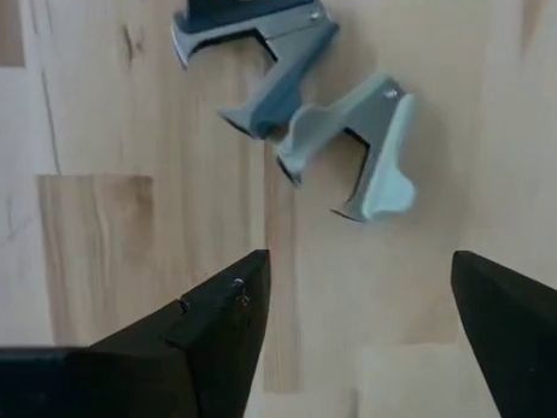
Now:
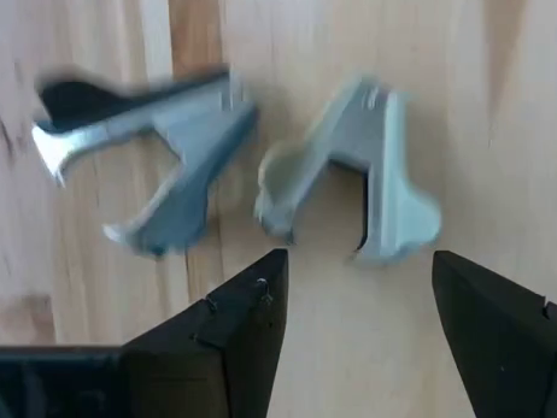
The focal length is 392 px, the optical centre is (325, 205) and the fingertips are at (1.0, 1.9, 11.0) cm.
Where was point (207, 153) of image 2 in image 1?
[296, 60]
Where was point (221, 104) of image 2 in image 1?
[310, 21]
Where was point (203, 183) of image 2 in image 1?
[293, 82]
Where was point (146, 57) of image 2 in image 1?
out of view
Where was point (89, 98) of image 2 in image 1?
out of view
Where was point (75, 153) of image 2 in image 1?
[201, 43]
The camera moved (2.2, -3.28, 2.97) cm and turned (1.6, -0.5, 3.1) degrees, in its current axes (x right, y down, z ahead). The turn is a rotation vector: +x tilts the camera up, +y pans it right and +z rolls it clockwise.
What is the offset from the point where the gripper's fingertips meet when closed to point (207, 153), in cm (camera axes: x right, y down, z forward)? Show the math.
Match in image 1: (296, 60)
Lens distortion: small
With the camera's turn undone = (296, 60) rotated by (-1.6, 0.5, -3.1) degrees = (292, 74)
Shift in x = 292 − 207 = 85 px
Pixels from centre = 292 − 325 = -33 px
Depth = (focal length × move right − pixels from centre × move ahead) / shift = (392 × 2.2 − (-33) × 2.97) / 85 = (862.4 − (-98.01)) / 85 = 960.41 / 85 = 11.3 cm
Right of the camera = (x − centre x) × depth / focal length = (207 − 325) × 11.3 / 392 = -3.4 cm
Down from the camera = (y − centre y) × depth / focal length = (153 − 205) × 11.3 / 392 = -1.5 cm
Offset = (right, down, depth) − fingertips = (-3.4, -1.5, 11.3) − (1.0, 1.9, 11.0) = (-4.4, -3.4, 0.3) cm
Between the fingers? no
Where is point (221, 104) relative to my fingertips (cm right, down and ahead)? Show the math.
Match in image 1: (310, 21)
Lens distortion: small
With the camera's turn undone = (310, 21) rotated by (-1.6, 0.5, -3.1) degrees = (304, 35)
Shift in x = 304 − 221 = 83 px
Pixels from centre = 304 − 325 = -21 px
Depth = (focal length × move right − pixels from centre × move ahead) / shift = (392 × 2.2 − (-21) × 2.97) / 83 = (862.4 − (-62.37)) / 83 = 924.77 / 83 = 11.1 cm
Right of the camera = (x − centre x) × depth / focal length = (221 − 325) × 11.1 / 392 = -2.9 cm
Down from the camera = (y − centre y) × depth / focal length = (104 − 205) × 11.1 / 392 = -2.9 cm
Offset = (right, down, depth) − fingertips = (-2.9, -2.9, 11.1) − (1.0, 1.9, 11.0) = (-3.9, -4.8, 0.1) cm
Between the fingers? no
